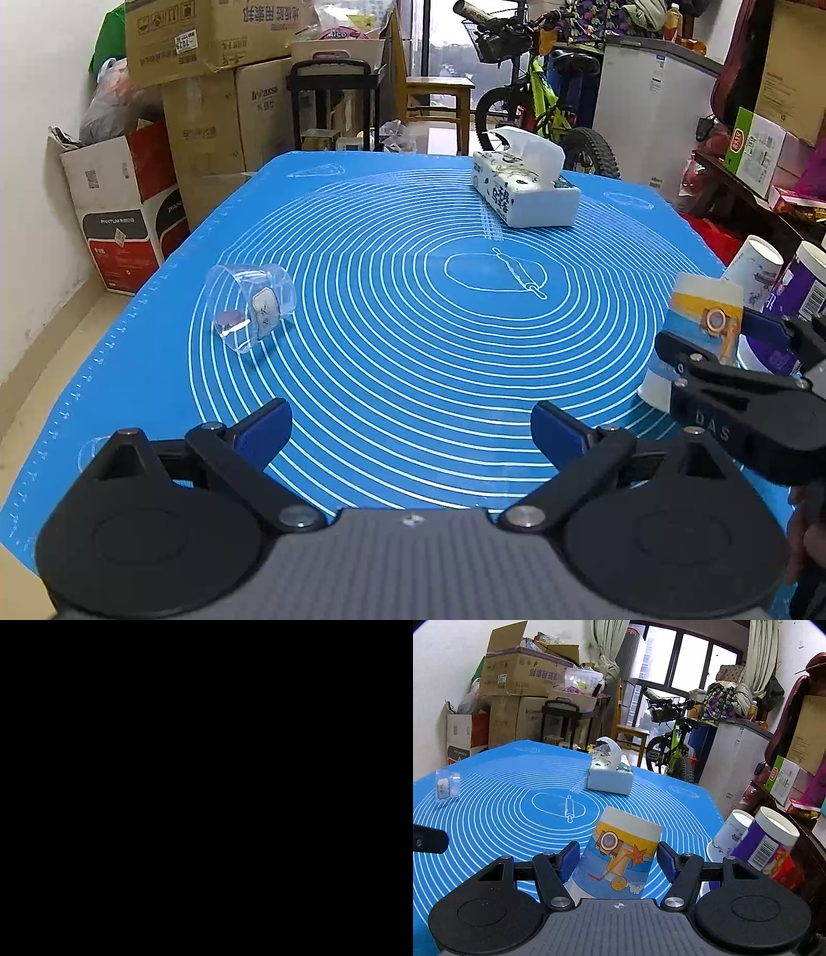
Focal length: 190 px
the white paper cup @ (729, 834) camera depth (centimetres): 24.3
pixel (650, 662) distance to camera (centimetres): 244.2
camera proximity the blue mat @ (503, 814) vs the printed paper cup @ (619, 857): printed paper cup
